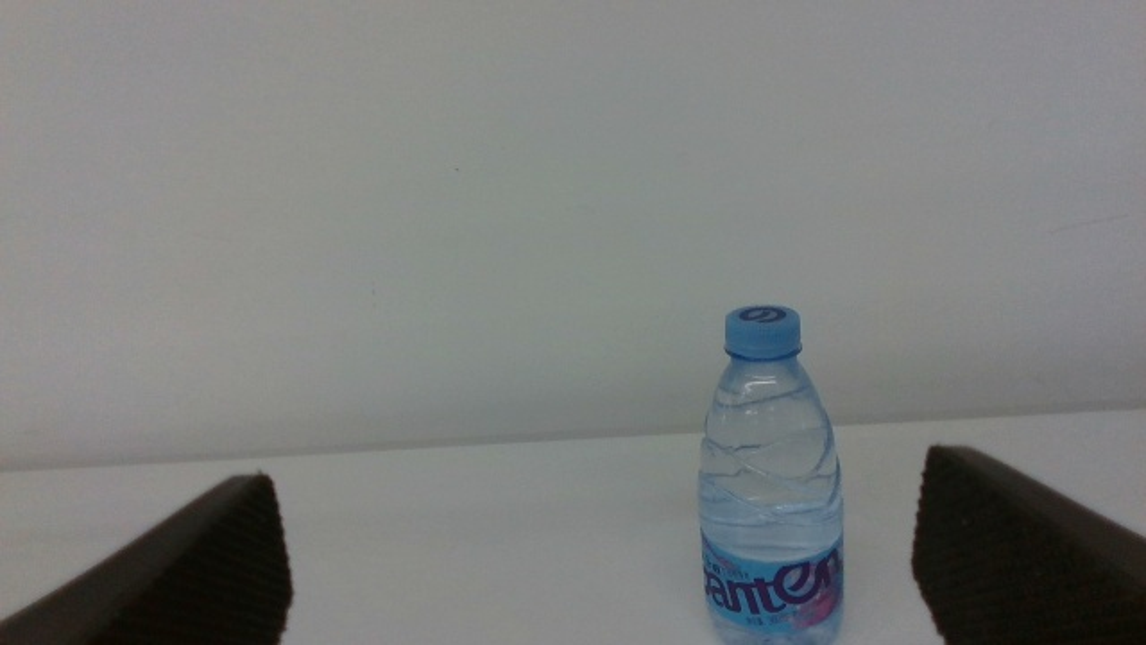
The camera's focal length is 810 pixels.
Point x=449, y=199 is 0.177 metres above the table.
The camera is 0.287 metres above the table.
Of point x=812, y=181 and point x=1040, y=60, point x=812, y=181 is lower.
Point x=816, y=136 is 0.200 metres above the table.
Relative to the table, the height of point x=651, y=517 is 0.000 metres.
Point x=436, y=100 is 0.249 metres above the table.
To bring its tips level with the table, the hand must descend 0.216 metres.
